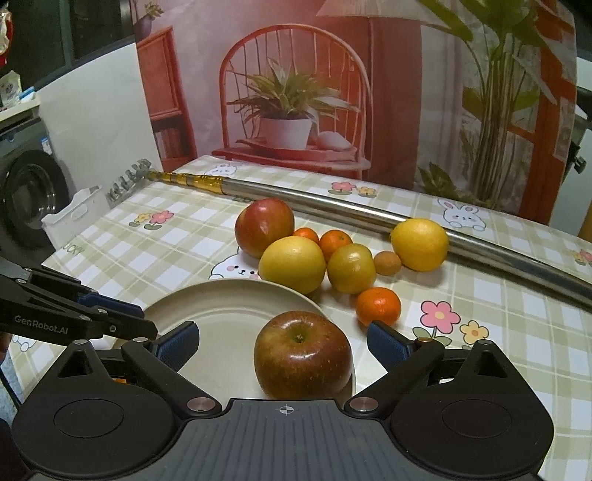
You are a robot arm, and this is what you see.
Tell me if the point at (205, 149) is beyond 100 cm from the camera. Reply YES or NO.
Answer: NO
